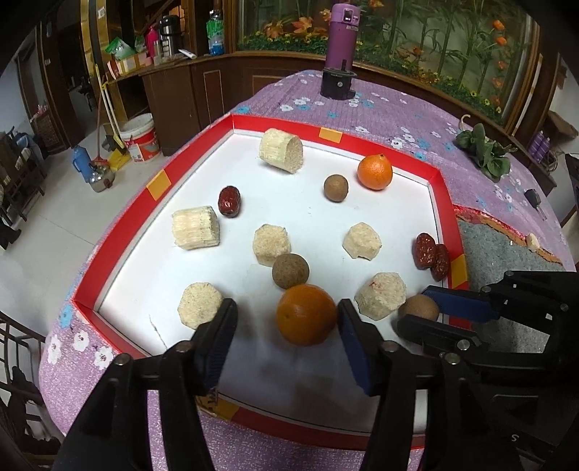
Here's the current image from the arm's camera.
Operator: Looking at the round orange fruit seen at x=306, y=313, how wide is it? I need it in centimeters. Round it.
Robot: 3
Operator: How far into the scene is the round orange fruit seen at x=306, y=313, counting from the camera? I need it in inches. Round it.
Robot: 4
